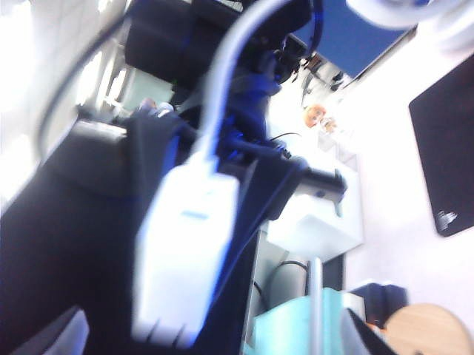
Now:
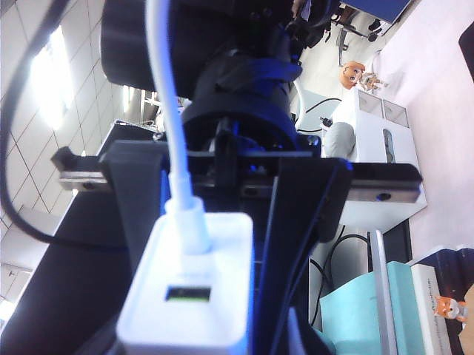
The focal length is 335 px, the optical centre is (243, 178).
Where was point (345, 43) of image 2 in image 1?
[309, 87]
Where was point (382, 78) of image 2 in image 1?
[339, 125]
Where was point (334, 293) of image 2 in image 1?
[270, 312]
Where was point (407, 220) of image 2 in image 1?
[344, 254]
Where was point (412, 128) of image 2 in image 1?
[360, 174]
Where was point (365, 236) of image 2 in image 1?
[305, 264]
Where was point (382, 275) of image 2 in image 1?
[317, 299]
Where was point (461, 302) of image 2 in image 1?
[383, 331]
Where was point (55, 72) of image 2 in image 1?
[14, 51]
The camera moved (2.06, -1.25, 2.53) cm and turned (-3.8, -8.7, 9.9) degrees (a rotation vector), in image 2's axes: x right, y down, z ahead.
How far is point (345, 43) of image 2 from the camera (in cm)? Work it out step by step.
Match in image 1: (309, 87)
Lens distortion: small
With the camera's turn undone = (309, 87) rotated by (3.8, 8.7, -9.9) degrees = (346, 43)
Shift in x = 346 - 345 = 1 px, too small to triangulate
Depth ≈ 293.8 cm
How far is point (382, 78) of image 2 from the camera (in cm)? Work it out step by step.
Match in image 1: (339, 125)
Lens distortion: small
With the camera's turn undone = (339, 125) rotated by (3.8, 8.7, -9.9) degrees = (385, 77)
Shift in x = 385 - 382 = 3 px, too small to triangulate
Depth ≈ 81.3 cm
